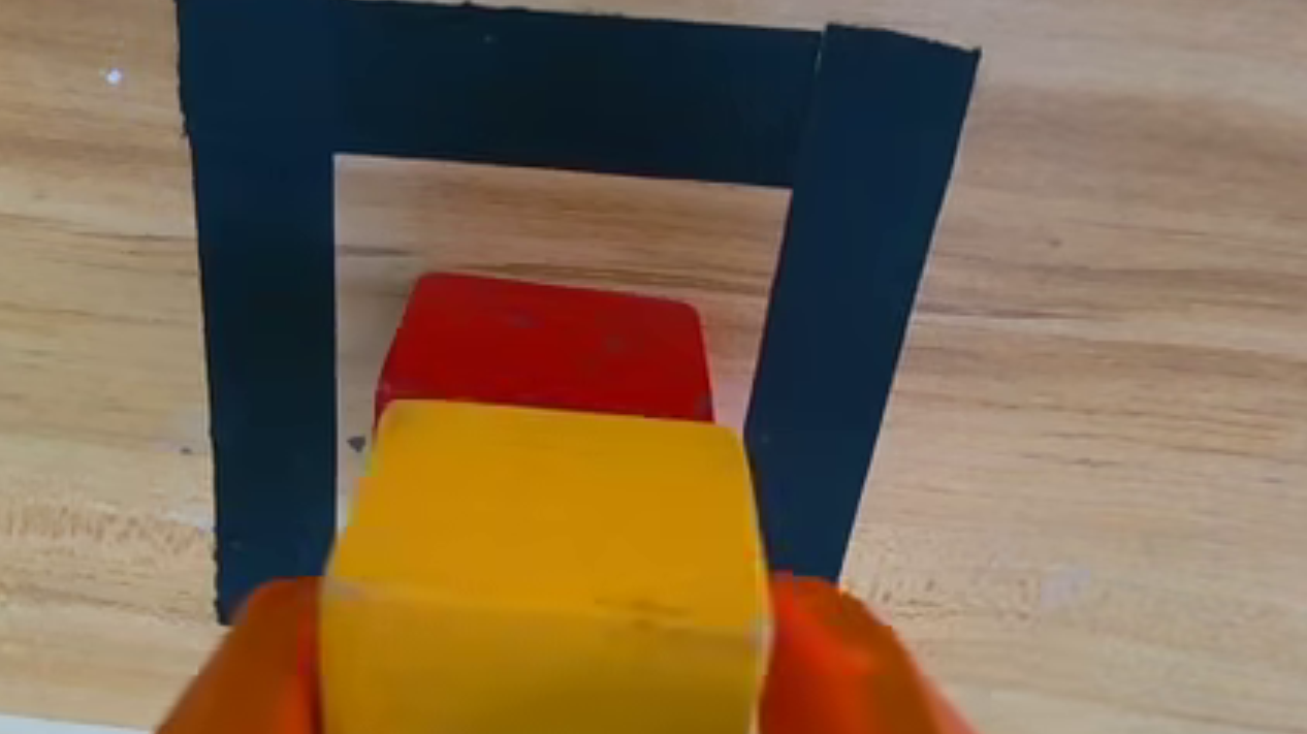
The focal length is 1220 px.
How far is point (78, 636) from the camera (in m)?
0.215
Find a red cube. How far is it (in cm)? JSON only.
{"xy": [543, 348], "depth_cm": 15.3}
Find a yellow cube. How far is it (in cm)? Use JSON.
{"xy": [543, 655], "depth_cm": 10.8}
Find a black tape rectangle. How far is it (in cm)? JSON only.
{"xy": [261, 342], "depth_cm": 18.2}
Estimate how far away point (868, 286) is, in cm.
16.9
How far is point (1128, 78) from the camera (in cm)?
15.2
